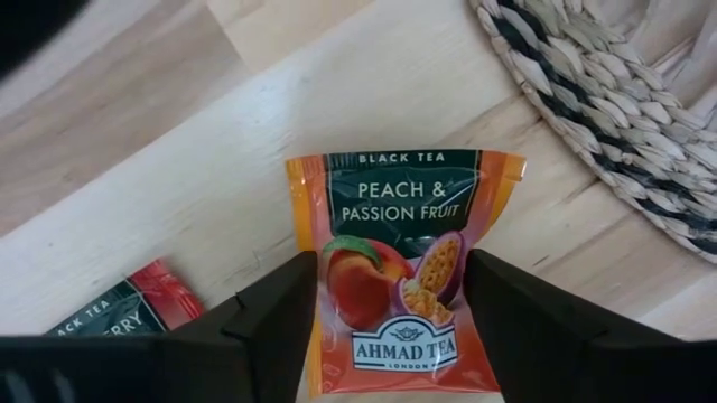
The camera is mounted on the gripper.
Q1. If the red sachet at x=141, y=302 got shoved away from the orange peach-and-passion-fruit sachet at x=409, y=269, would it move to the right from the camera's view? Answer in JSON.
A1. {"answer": "no"}

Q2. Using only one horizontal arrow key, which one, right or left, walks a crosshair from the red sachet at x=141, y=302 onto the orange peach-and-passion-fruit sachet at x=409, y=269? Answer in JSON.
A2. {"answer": "right"}

